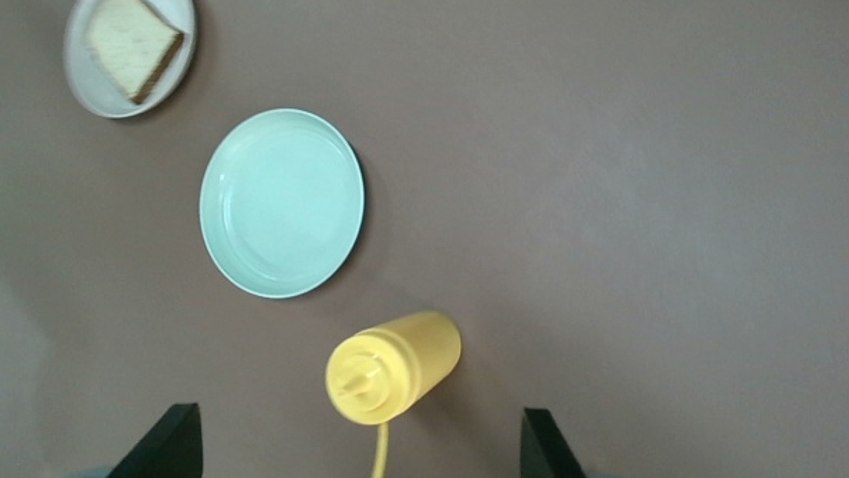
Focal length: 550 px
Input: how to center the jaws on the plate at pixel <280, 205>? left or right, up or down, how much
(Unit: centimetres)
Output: The horizontal and vertical correction to target the plate at pixel <280, 205> is 11.6 centimetres to the left and 2.9 centimetres up.
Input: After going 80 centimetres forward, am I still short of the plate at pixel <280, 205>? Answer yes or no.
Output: no
